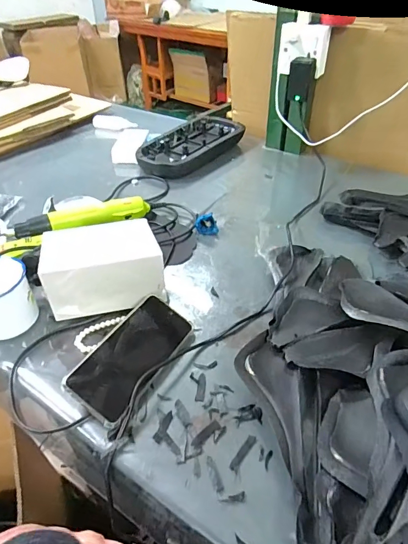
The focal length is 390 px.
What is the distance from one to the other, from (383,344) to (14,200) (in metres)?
0.72

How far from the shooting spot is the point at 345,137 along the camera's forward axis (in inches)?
36.41

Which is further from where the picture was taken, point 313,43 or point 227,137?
point 227,137

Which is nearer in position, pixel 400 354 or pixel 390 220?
pixel 400 354

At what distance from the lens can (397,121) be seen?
2.791 feet

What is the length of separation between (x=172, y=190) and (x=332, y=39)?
45.4 centimetres

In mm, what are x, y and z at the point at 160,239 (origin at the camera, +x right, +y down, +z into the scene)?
(-76, -58, 687)

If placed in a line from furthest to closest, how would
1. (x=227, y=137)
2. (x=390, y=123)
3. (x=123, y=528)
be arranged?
(x=227, y=137)
(x=390, y=123)
(x=123, y=528)

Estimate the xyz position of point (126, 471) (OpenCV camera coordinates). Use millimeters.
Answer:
(-79, 202, 395)

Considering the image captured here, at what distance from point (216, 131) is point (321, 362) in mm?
733

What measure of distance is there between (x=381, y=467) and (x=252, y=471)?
0.396 feet

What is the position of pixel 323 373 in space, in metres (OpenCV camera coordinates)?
(0.138, 0.117, 0.449)

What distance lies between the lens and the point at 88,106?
113.1cm

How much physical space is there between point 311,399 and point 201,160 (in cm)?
60.6

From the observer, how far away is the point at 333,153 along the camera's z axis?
3.130 ft

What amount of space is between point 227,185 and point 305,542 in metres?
0.67

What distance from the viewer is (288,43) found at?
0.77m

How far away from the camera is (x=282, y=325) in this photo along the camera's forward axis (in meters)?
0.50

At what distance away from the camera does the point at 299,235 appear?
710 millimetres

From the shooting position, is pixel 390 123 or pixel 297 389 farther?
pixel 390 123

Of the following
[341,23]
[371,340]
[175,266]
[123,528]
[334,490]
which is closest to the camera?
[334,490]

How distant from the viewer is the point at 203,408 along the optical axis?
0.45 meters

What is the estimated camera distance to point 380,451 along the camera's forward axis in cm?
35.3
